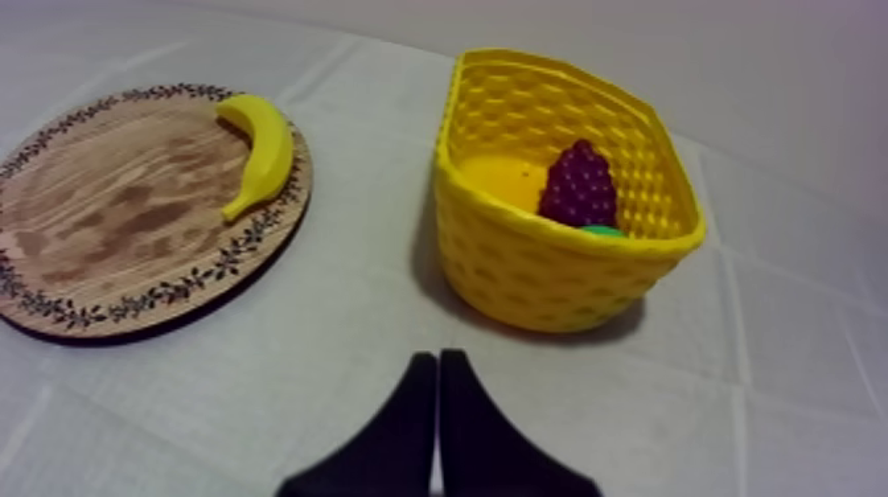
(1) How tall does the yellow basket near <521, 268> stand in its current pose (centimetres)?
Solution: 10.0 centimeters
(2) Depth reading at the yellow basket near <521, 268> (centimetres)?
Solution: 28.1 centimeters
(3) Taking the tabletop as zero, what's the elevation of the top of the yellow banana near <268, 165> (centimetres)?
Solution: 3.6 centimeters
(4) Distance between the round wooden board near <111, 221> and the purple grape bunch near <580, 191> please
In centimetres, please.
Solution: 36.0 centimeters
